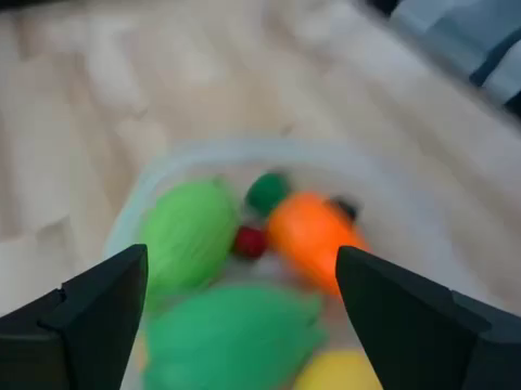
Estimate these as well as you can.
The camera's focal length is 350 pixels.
Is the small red toy strawberry on the left or right of the gripper as seen in the photo? Return JSON. Answer: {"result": "right"}
Please estimate the fingertips' distance from the green toy vegetable @ (233, 341). [cm] Return JSON. Answer: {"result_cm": 6.6}
How deep is the small red toy strawberry relative to the fingertips, in the gripper's pointing direction in cm? Return JSON. Answer: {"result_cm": 10.0}
